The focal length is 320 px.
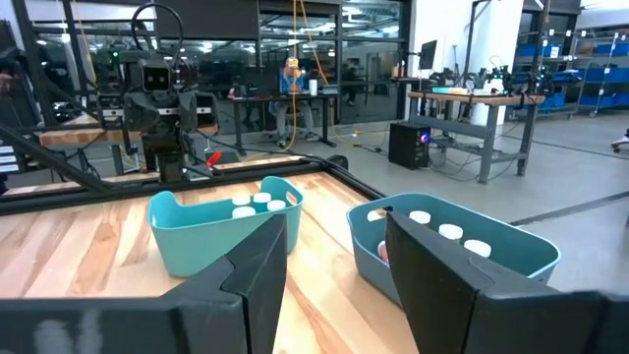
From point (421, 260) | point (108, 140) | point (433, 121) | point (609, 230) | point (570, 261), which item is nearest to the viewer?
point (421, 260)

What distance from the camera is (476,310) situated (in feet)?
0.206

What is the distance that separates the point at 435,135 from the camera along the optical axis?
3.778 m

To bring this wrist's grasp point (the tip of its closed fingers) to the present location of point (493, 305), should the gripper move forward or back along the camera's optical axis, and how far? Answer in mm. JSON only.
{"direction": "back", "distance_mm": 51}

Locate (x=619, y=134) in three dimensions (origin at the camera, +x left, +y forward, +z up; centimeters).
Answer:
(-442.2, 455.2, 57.8)

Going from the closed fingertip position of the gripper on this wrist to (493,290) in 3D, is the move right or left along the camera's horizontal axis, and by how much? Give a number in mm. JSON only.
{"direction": "right", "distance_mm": 24}

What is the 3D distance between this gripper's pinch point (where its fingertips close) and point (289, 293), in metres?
0.285

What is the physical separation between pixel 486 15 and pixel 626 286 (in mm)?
3043

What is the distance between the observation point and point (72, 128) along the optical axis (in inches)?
62.04

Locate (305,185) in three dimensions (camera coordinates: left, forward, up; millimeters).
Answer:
(17, 718, -24)

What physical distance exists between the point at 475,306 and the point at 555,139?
5610mm

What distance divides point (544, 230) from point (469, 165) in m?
1.415

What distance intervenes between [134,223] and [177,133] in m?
0.202

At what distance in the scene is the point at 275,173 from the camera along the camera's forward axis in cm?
77.4

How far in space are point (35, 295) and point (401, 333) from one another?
0.417 m

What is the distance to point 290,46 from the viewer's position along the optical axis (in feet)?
14.438

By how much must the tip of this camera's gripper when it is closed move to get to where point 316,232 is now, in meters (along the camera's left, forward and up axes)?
(0.004, 0.397, -0.073)

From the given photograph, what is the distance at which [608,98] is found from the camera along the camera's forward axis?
5119 mm

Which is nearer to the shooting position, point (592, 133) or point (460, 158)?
point (460, 158)

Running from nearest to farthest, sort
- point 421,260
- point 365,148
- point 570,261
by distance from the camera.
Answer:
point 421,260 < point 570,261 < point 365,148

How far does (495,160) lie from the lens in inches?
120.25

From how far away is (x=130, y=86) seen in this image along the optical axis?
0.563 metres

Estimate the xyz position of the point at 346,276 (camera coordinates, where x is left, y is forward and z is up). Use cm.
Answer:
(-4.2, 39.4, -12.6)

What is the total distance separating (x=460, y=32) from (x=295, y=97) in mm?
2340

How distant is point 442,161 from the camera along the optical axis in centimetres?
363.8

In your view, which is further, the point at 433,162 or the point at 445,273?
the point at 433,162

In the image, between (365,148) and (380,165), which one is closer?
(380,165)
